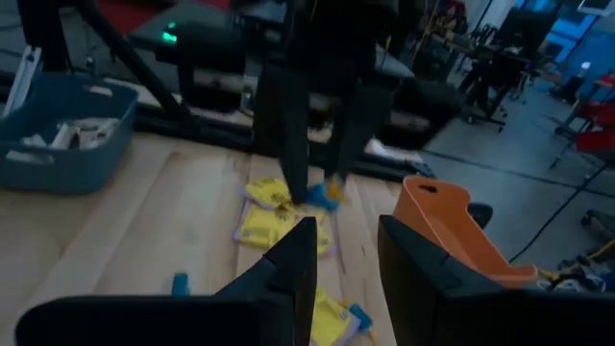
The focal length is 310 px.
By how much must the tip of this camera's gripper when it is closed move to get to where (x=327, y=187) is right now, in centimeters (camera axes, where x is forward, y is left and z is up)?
(5.8, 0.2, 1.1)

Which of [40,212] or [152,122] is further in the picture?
[152,122]

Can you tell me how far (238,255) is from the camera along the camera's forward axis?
399 mm

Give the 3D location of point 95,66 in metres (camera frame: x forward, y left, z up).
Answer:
(2.272, 1.578, 0.792)

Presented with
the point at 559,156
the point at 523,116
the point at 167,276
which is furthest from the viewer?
the point at 523,116

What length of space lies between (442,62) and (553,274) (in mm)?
3216

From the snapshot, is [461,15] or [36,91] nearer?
[36,91]

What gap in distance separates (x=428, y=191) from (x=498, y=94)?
4302 mm

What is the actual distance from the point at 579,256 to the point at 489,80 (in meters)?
2.82

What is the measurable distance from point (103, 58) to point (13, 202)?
2.60m

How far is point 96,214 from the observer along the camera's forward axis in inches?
15.18

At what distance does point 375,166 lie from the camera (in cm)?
67.8

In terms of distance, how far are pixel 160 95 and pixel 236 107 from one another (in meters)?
0.37

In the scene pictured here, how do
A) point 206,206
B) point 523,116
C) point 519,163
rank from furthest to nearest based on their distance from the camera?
point 523,116, point 519,163, point 206,206

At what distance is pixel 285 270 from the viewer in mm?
67

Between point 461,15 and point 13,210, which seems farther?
point 461,15

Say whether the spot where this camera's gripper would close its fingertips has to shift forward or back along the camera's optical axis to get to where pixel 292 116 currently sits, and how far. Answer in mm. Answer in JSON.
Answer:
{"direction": "forward", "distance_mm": 75}

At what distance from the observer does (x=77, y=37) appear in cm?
258.4

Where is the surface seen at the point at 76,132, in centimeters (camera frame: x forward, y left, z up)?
(47.7, 36.1, 6.5)

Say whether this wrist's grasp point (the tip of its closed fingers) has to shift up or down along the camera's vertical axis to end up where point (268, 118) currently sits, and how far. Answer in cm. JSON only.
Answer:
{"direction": "up", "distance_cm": 5.5}

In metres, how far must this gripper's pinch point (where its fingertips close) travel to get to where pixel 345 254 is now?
0.36

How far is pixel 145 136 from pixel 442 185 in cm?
53.3

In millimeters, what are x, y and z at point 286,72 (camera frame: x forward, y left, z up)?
(184, 14, 60)

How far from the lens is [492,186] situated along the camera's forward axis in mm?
2818

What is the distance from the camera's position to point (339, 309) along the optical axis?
360 millimetres

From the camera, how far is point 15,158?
35.1 cm

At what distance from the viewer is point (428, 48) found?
13.963 ft
